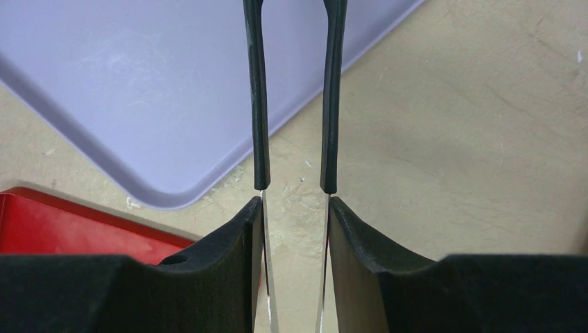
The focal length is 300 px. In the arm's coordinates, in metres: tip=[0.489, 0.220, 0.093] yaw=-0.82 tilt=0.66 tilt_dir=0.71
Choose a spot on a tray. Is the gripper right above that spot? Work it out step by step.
Tray: at (127, 69)
Going straight down, the gripper lands at: (294, 168)
Offset right in the image ≈ -0.108 m
Offset up in the image ≈ 0.068 m
Image right, in the arm's axes = (cos(yaw), sin(yaw)) = (cos(-0.82), sin(-0.82)) = (0.682, -0.731)
Image up, in the arm's axes = (-sin(yaw), cos(yaw)) = (0.731, 0.682)
Move = offset right * image right + offset up * image up = -0.108 * (0.682, -0.731) + 0.068 * (0.731, 0.682) = (-0.024, 0.125) m
Target = tip + move = (0.489, 0.220) + (-0.024, 0.125) = (0.465, 0.345) m
Length of the move = sqrt((-0.024)^2 + 0.125^2) = 0.127 m
Lined up (within 0.02 m)? 0.127 >= 0.02, so no
